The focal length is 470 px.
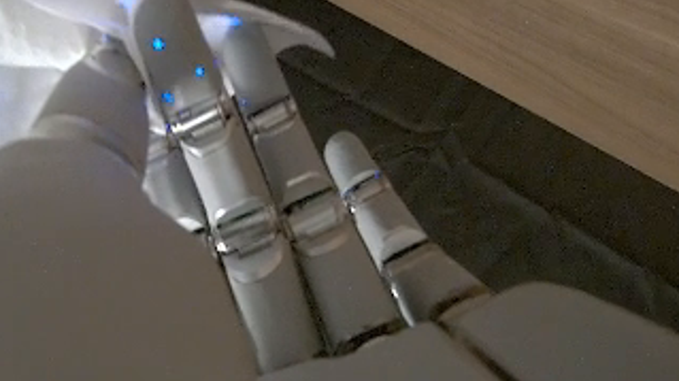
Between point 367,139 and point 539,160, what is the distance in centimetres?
16.5

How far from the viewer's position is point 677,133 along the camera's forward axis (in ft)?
1.40

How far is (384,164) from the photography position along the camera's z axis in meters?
0.55

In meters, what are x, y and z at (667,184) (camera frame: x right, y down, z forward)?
(0.270, 0.000, 0.492)

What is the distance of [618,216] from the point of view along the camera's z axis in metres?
0.49

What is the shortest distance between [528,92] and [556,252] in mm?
138

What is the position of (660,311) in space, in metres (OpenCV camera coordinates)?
(0.258, 0.097, 0.464)

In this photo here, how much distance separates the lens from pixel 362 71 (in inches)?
23.23

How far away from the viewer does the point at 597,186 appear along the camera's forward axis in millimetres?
503

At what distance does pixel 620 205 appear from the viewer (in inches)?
19.47

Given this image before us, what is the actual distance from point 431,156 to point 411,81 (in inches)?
3.27

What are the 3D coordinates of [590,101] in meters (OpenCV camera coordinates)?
(0.195, -0.063, 0.461)

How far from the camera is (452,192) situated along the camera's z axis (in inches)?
20.76

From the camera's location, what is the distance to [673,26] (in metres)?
0.35

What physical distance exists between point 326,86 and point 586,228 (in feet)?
0.97

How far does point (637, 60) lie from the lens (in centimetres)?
39.0
